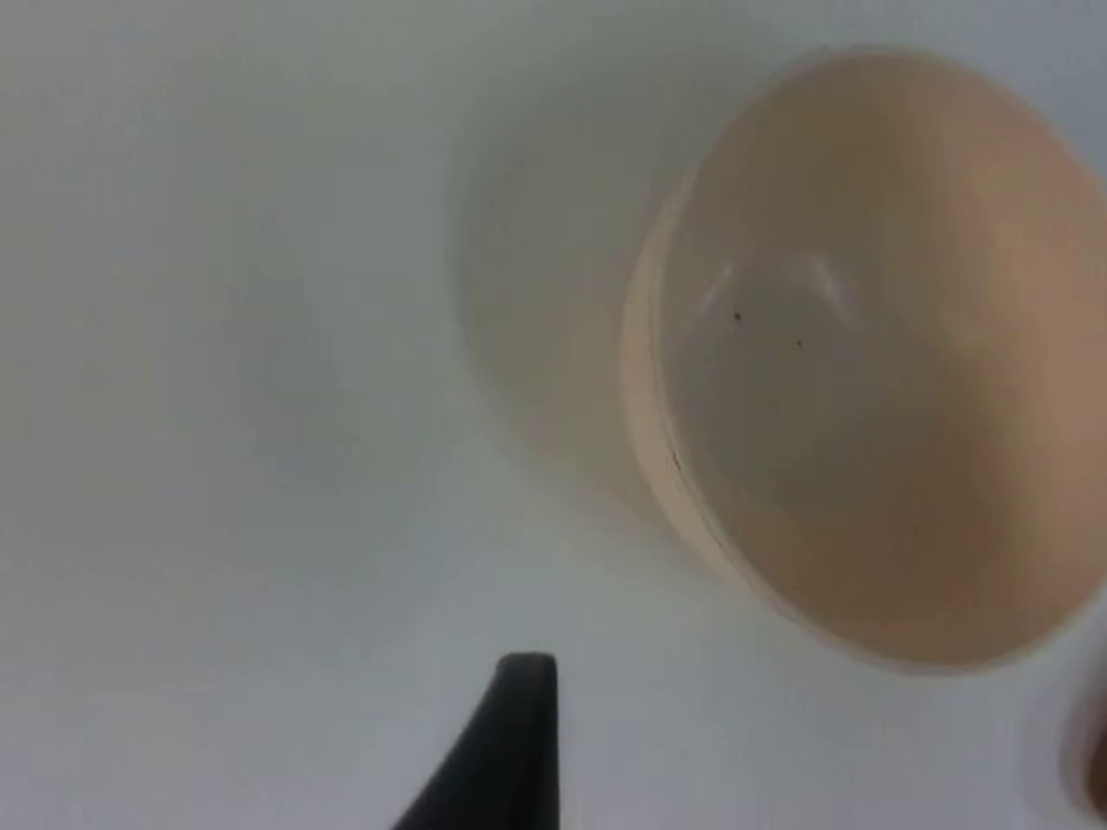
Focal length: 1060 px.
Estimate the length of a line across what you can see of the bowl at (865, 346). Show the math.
Physical span ≈ 13.8 cm
Edges: (863, 52), (863, 651)
Span in the image = 651 − 52 = 599 px
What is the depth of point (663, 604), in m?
0.289
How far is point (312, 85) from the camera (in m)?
0.273
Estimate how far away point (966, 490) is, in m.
0.299
